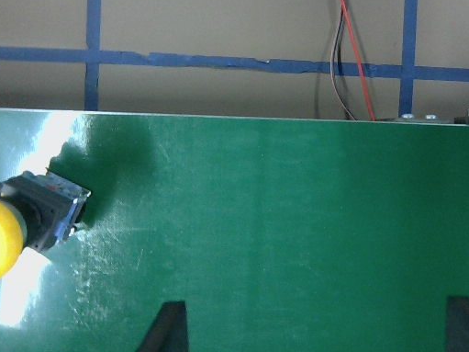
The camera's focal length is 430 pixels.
If I'm the end effector, what's the offset to the yellow button from my fingertips?
=> left by 139 mm / up by 20 mm / forward by 36 mm
